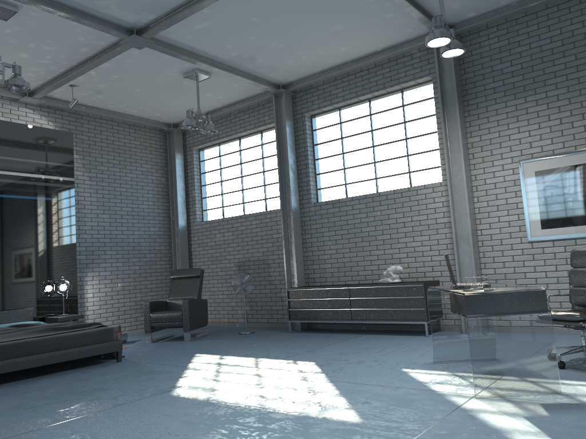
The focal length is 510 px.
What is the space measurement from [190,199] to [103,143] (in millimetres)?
1941

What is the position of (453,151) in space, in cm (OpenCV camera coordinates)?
(208, -88, 658)

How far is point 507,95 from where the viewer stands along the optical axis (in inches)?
252

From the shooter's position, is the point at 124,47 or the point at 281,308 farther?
the point at 281,308

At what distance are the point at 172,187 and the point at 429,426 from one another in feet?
26.2

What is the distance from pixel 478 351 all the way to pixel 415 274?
3605 millimetres

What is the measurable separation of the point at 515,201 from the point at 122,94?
6.16 metres

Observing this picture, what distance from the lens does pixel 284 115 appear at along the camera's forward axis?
8265mm

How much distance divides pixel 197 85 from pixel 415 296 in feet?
14.5

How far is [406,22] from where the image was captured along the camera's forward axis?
6.49 meters

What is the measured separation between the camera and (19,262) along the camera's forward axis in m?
7.58

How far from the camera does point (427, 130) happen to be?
7.25 metres

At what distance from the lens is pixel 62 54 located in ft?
22.0

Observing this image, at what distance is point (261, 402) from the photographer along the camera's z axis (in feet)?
12.4

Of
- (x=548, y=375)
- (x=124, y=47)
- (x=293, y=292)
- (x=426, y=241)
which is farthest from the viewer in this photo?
(x=293, y=292)

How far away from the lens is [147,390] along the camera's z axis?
4447mm

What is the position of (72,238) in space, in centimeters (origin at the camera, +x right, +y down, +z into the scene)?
(-360, 30, 828)

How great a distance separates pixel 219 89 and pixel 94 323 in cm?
421

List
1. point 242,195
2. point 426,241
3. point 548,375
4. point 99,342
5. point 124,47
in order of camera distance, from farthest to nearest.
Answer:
point 242,195
point 426,241
point 124,47
point 99,342
point 548,375

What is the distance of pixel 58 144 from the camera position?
828cm

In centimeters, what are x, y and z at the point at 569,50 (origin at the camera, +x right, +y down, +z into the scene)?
(326, -199, 598)

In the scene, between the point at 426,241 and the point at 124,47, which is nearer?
the point at 124,47

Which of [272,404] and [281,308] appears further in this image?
[281,308]
